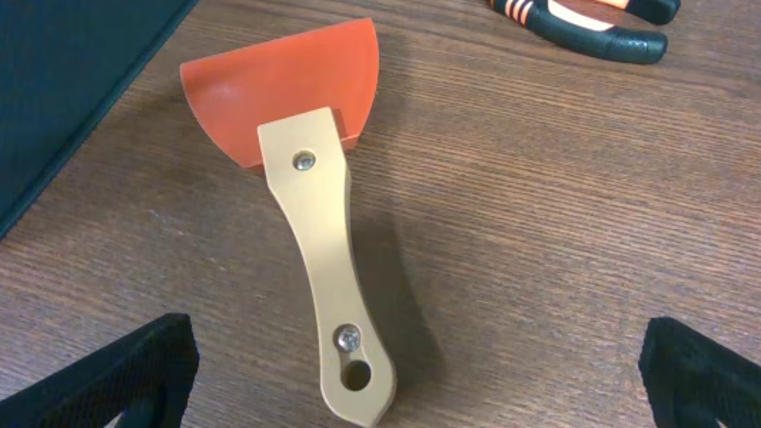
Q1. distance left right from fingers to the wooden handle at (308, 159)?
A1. left by 1.9 inches

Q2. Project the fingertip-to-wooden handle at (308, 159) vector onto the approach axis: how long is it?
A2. around 4.4 inches

